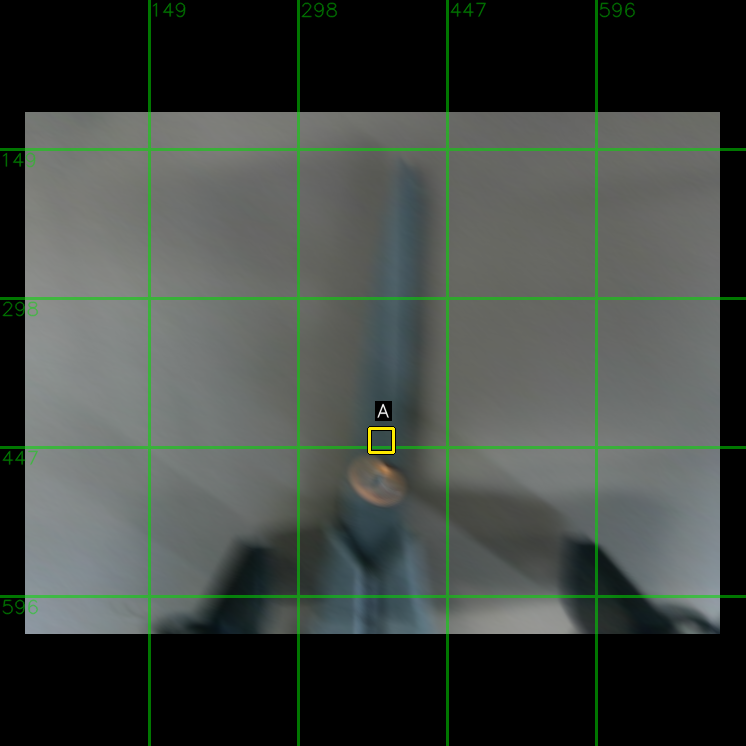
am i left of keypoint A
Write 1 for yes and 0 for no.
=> 0
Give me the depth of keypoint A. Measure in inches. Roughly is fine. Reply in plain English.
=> About 5 in from the camera.
